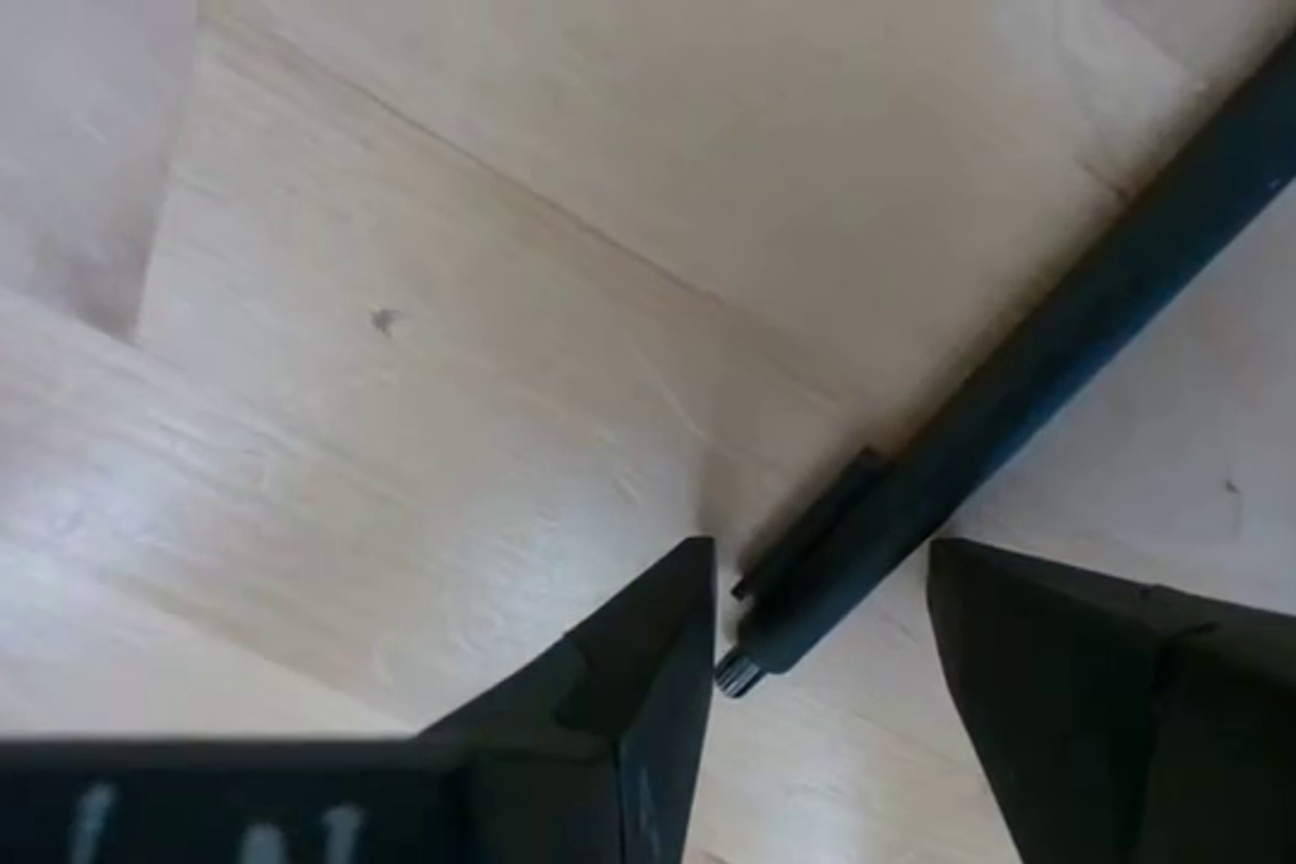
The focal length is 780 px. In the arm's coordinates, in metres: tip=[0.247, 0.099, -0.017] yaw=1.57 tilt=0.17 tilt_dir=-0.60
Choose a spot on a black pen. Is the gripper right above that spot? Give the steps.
Black pen: pixel (1076, 315)
Spot straight below the gripper: (840, 561)
Offset right in the picture ≈ 0.024 m
Offset up in the picture ≈ 0.039 m
Picture right, in the arm's axes = (cos(yaw), sin(yaw)) = (cos(1.57), sin(1.57)) = (0.001, 1.000)
Picture up, in the arm's axes = (-sin(yaw), cos(yaw)) = (-1.000, 0.001)
Move = offset right × picture right + offset up × picture up = 0.024 × (0.001, 1.000) + 0.039 × (-1.000, 0.001) = (-0.039, 0.024) m
New position = tip + move = (0.247, 0.099) + (-0.039, 0.024) = (0.208, 0.123) m
Distance to move = √((-0.039)² + 0.024²) = 0.046 m
Lined up (within 0.02 m)? 0.046 ≥ 0.02, so no
